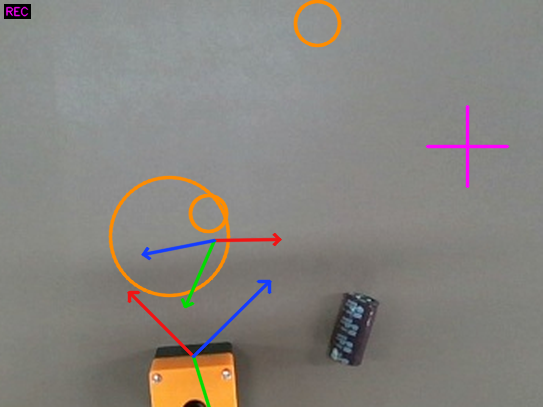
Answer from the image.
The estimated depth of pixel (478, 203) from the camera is 0.569 m.
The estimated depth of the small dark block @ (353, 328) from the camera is 0.544 m.
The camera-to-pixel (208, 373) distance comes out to 0.498 m.
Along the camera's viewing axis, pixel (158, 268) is 0.547 m out.
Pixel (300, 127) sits 0.546 m from the camera.
